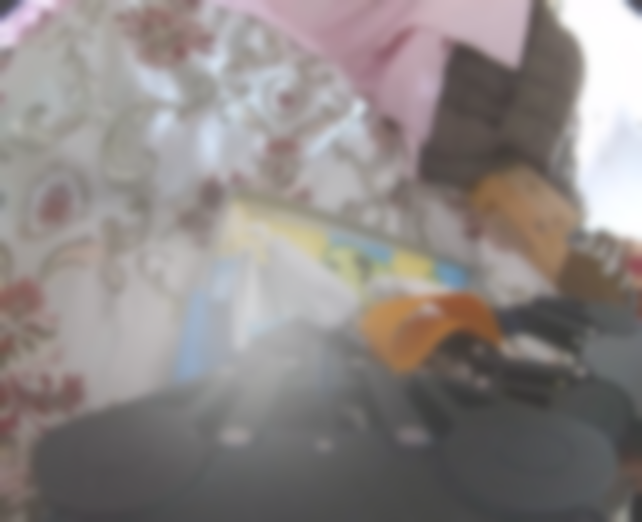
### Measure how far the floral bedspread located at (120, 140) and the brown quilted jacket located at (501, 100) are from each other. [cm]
68.5 centimetres

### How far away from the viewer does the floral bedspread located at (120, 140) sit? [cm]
19.3 centimetres

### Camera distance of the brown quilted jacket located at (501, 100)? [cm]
48.4 centimetres

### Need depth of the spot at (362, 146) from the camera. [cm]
40.3 centimetres

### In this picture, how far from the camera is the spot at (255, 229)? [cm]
22.6 centimetres

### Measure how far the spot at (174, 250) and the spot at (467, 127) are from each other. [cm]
58.6 centimetres

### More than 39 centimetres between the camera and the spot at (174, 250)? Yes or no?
no

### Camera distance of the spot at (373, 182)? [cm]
40.6 centimetres

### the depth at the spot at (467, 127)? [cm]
51.4 centimetres

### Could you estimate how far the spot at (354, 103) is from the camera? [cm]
38.4 centimetres

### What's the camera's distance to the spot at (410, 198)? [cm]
51.9 centimetres

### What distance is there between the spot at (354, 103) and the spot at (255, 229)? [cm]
28.5 centimetres

